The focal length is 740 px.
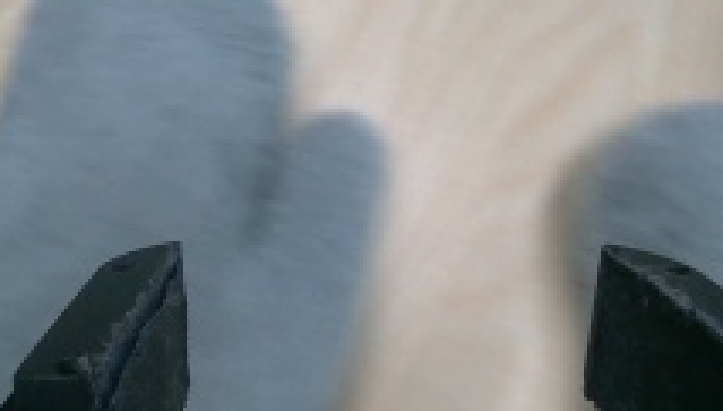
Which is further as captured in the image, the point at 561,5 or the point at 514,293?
the point at 561,5

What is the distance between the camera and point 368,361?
0.18 m

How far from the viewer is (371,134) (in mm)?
203

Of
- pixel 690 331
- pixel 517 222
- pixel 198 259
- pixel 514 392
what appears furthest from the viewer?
pixel 517 222

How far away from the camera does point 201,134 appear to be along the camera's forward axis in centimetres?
17.7

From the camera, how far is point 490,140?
222 mm

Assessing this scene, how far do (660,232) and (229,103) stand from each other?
0.11 metres

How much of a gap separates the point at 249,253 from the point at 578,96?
122 millimetres

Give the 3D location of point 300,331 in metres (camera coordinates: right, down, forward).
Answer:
(-0.014, 0.028, 0.162)

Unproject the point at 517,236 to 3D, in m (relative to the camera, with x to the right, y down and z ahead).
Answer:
(0.043, 0.009, 0.205)

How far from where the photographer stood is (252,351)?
0.15m

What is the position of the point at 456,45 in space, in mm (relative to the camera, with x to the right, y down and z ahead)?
(30, -51, 243)

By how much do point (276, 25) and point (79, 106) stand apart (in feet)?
0.21

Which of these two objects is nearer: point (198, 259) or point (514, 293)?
point (198, 259)

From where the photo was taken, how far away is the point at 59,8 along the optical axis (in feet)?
0.64

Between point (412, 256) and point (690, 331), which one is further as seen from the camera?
point (412, 256)

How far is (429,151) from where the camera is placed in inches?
8.62

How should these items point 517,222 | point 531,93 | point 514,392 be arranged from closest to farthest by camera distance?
point 514,392 < point 517,222 < point 531,93

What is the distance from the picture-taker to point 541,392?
181 mm

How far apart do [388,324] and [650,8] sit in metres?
0.15

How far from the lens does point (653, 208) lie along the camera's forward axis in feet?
0.61

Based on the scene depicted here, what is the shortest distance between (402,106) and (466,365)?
0.08 m

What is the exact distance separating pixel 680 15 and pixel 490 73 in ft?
0.24
